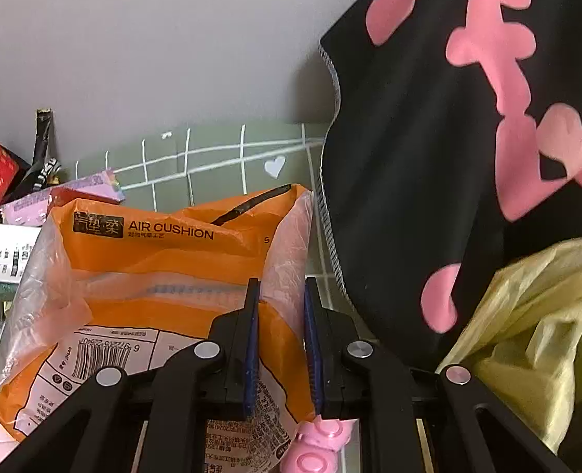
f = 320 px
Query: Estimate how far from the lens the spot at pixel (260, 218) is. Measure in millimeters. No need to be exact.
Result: I'd estimate 148 mm.
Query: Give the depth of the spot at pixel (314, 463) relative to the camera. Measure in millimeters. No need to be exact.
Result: The camera is 150 mm from the spot at pixel (314, 463).
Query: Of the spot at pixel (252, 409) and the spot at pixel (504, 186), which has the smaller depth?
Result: Closer: the spot at pixel (252, 409)
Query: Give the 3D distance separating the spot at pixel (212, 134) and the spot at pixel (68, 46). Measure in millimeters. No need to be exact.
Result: They're about 159 mm apart.
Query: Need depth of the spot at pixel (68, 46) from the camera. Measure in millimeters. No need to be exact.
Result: 189 mm or so.
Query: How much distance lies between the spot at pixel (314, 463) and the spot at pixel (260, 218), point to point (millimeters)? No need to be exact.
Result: The distance is about 142 mm.
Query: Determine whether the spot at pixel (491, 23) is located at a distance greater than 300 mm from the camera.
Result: no
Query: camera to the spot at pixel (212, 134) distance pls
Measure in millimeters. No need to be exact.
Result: Maybe 250 mm.
